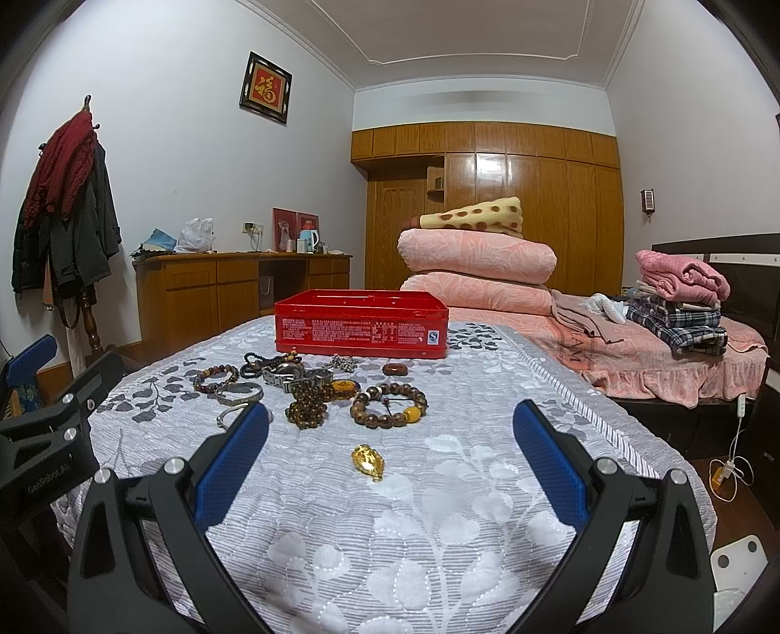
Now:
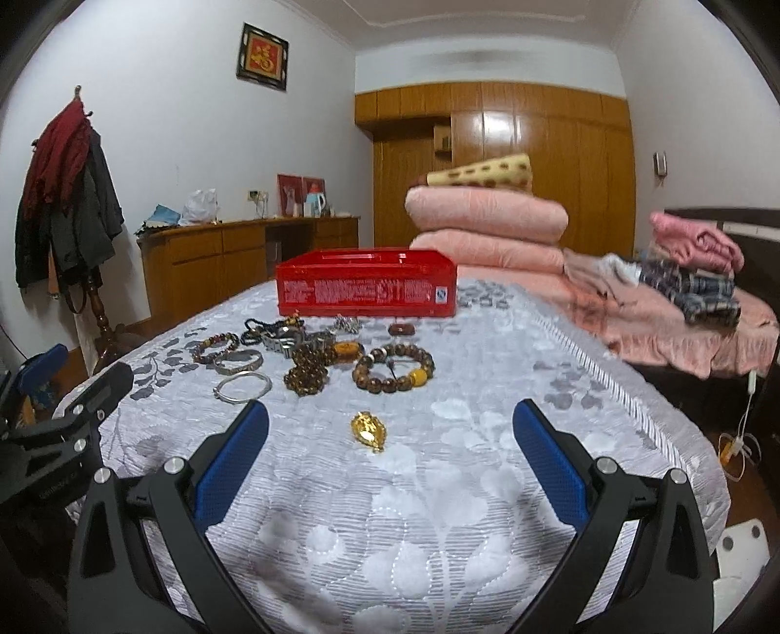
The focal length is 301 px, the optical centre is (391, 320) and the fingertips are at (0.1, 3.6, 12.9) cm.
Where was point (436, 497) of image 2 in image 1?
[432, 519]
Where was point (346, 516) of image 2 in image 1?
[350, 536]
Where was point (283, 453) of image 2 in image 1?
[288, 480]
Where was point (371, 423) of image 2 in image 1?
[371, 455]
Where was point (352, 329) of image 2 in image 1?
[347, 368]
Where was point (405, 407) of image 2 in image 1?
[401, 442]
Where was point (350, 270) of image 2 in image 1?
[346, 311]
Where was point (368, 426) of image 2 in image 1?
[368, 458]
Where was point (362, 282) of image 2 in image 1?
[358, 323]
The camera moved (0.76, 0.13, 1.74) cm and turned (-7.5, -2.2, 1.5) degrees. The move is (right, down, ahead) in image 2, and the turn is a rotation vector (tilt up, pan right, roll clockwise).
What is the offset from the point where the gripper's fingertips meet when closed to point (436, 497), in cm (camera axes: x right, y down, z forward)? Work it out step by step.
Same point in image 1: (432, 519)
Lens distortion: too large to triangulate
Depth by eye: about 12.4 cm
Right of the camera: about 2.1 cm
Down from the camera: about 8.4 cm
From the fingertips = (right, down, depth) - fingertips = (2.1, 8.4, 12.4) - (0.1, 3.6, 12.9) = (2.0, 4.8, -0.5) cm
Is that point where the fingertips would close? no
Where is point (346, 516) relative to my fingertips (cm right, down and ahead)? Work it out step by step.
Same point in image 1: (350, 536)
Lens distortion: too large to triangulate
Depth by eye: about 11.3 cm
Right of the camera: about -2.0 cm
Down from the camera: about 8.8 cm
From the fingertips = (right, down, depth) - fingertips = (-2.0, 8.8, 11.3) - (0.1, 3.6, 12.9) = (-2.1, 5.2, -1.6) cm
Is that point where the fingertips would close? no
